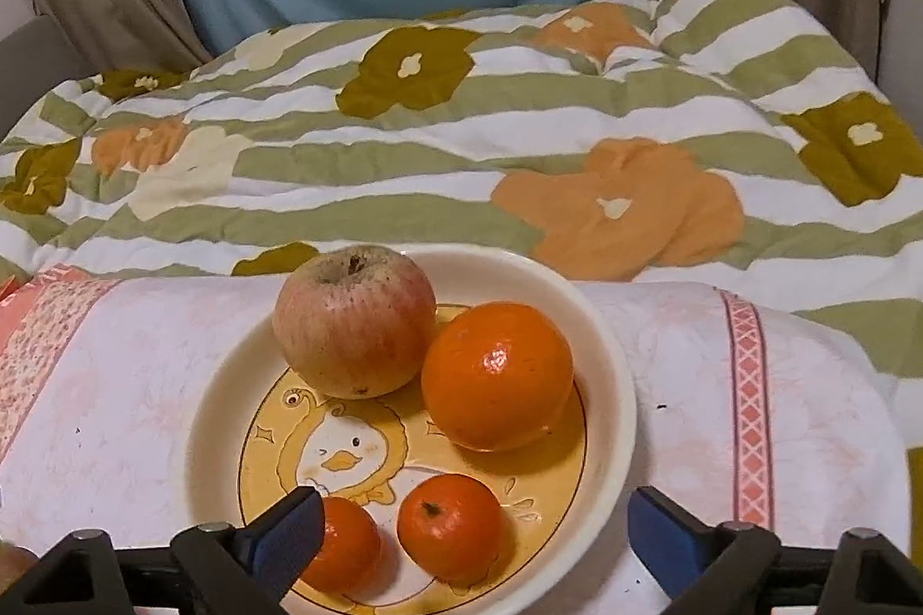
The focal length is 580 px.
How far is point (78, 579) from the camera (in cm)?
7.3
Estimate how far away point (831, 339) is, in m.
0.25
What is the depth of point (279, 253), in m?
0.69
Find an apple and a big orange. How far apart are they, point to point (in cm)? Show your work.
Apple: pixel (356, 313), depth ~ 23.1 cm
Big orange: pixel (495, 376), depth ~ 21.4 cm
Gap across the image ~ 6.0 cm
Depth gap = 23.1 - 21.4 = 1.7 cm
Distance = sqrt(gap across the image**2 + depth gap**2) = sqrt(6.0**2 + 1.7**2) = 6.2 cm
